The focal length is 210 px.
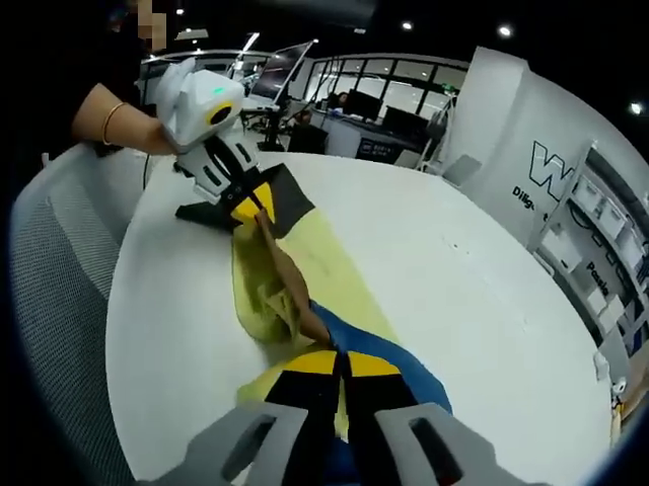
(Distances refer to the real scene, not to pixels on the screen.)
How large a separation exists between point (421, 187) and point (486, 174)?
2048 mm

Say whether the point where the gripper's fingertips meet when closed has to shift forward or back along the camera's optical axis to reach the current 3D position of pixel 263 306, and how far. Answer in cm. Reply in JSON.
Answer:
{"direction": "forward", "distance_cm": 6.4}

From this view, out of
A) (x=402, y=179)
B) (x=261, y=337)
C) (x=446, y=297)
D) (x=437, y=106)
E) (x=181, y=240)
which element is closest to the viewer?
(x=261, y=337)

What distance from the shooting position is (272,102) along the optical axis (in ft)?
1.659

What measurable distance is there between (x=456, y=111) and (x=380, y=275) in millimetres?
2574

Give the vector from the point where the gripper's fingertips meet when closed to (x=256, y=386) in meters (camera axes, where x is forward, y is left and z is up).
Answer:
(0.005, 0.073, -0.047)

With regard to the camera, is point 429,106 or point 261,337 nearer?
point 261,337

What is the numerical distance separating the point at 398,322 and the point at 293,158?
51.1 cm

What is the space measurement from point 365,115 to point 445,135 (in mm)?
1148

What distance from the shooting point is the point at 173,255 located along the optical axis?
0.202 meters

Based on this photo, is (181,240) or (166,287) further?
(181,240)

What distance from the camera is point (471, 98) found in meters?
1.586

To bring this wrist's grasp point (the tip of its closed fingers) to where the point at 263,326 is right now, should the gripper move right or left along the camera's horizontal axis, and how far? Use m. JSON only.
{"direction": "left", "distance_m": 0.077}

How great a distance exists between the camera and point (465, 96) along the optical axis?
161.5 cm

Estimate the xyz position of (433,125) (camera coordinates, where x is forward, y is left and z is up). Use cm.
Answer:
(197.8, -113.0, 149.8)

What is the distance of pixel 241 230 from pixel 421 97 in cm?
392.8

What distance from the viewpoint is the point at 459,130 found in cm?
181.3

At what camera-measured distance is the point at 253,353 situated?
0.515 feet

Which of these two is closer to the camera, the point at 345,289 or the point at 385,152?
the point at 345,289

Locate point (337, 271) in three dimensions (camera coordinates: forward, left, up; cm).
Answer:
(25.4, -0.1, -2.2)

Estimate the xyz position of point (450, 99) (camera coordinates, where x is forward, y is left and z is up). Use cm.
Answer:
(171.2, -130.7, 176.3)

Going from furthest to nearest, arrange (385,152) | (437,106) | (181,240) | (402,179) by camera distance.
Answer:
(437,106) → (385,152) → (402,179) → (181,240)

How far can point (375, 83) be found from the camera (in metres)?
3.414

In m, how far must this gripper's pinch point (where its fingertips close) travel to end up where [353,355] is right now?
0.028

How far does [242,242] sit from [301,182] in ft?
0.767

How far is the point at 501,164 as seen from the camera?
1752 mm

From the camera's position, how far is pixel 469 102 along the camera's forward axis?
1.618 meters
